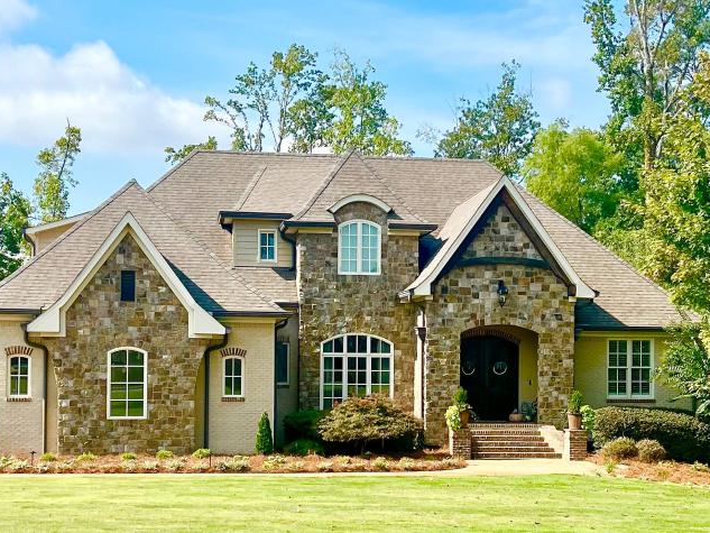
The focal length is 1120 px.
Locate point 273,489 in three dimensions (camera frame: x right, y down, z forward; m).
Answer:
(-1.50, 4.10, 20.48)

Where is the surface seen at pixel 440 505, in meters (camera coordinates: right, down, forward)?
(1.43, 4.01, 18.71)

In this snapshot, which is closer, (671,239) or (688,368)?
(671,239)

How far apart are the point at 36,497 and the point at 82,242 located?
11257 millimetres

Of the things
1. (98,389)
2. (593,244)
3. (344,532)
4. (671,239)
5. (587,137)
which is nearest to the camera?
(344,532)

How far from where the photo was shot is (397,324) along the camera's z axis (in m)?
30.6

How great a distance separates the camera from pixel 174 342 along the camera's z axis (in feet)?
88.9

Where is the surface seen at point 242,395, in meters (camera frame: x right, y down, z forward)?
(-2.84, 3.26, 28.21)

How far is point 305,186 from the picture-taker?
33.3 m

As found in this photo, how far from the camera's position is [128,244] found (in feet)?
87.9

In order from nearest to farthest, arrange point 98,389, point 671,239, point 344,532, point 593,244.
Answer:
point 344,532 → point 671,239 → point 98,389 → point 593,244

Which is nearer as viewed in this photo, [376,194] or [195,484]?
[195,484]

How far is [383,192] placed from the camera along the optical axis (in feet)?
103

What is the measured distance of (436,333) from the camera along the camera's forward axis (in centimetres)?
2893

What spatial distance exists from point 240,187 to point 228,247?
2.89 meters

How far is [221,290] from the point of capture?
93.0ft

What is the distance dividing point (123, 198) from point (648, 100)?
28043mm

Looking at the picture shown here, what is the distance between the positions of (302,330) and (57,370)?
269 inches

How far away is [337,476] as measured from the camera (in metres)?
23.3

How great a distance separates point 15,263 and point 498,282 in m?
25.6

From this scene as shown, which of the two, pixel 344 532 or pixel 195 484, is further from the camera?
pixel 195 484

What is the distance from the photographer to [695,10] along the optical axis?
52197 mm

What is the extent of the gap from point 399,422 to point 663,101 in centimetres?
3099
